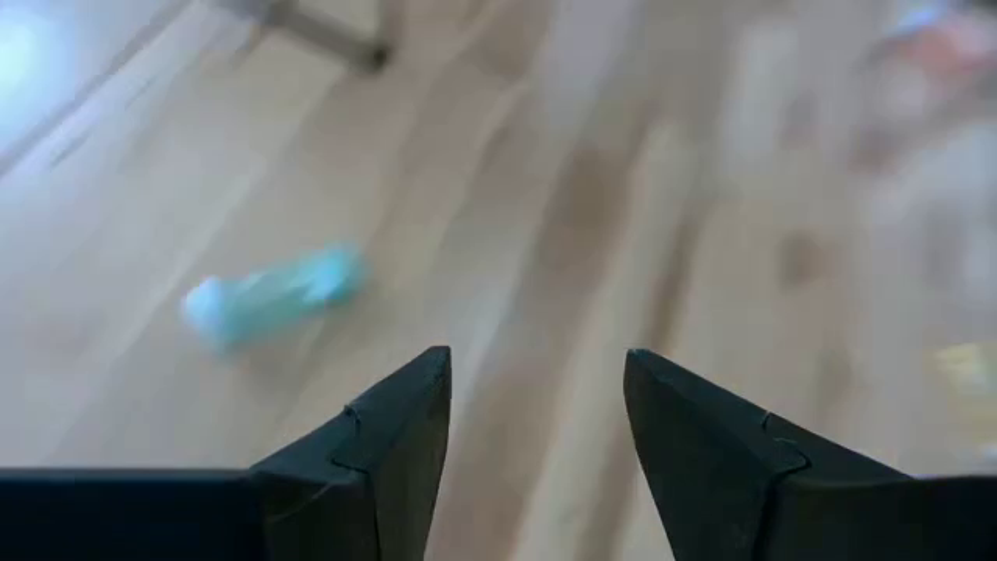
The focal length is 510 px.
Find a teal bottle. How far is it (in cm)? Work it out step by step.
Location: (273, 296)
Edges: (266, 268), (286, 326)
Span in the image = √((286 - 266)² + (326 - 268)²) = 61 px
Real span ≈ 2.8 cm
Distance from the camera = focal length · real span / span in the image = 510 · 2.8 / 61 = 23.4 cm
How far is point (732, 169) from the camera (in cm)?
32.4
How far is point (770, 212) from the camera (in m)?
0.32
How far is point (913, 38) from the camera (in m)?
0.43
